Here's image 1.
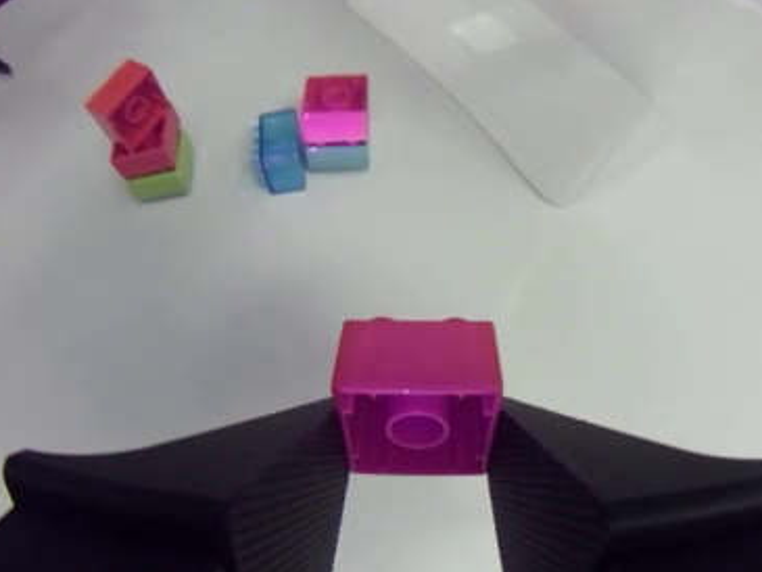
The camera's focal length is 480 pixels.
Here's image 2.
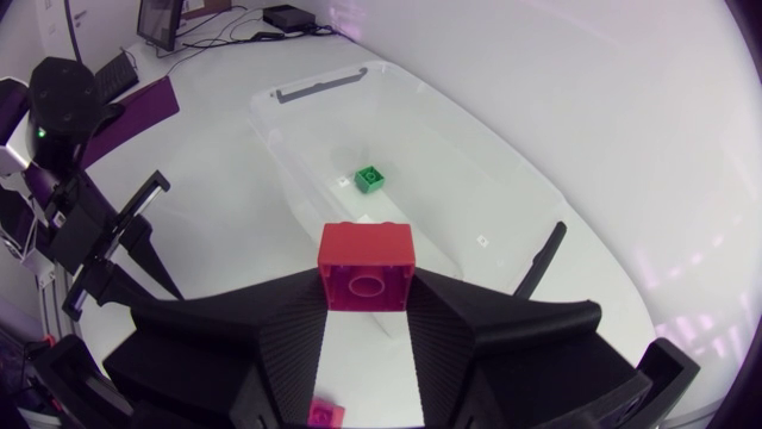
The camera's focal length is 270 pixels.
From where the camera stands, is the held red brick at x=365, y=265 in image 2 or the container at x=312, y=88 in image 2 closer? The held red brick.
